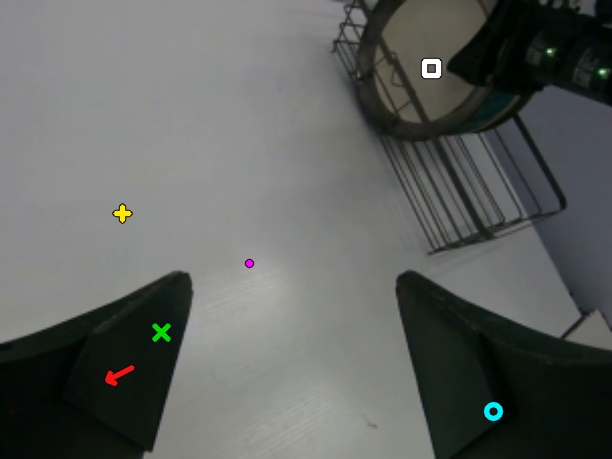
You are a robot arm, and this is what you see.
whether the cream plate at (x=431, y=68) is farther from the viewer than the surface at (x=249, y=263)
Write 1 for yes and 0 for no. 1
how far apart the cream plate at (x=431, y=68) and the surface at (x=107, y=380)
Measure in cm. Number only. 52.8
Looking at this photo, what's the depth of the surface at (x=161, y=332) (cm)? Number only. 12.1
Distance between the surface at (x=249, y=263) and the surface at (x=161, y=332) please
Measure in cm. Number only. 27.0
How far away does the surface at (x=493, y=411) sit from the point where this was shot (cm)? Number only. 7.5
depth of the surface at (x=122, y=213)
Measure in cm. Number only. 34.4
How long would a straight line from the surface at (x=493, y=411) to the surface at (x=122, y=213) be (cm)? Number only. 34.6
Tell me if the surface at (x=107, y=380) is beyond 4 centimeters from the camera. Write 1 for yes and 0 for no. 1
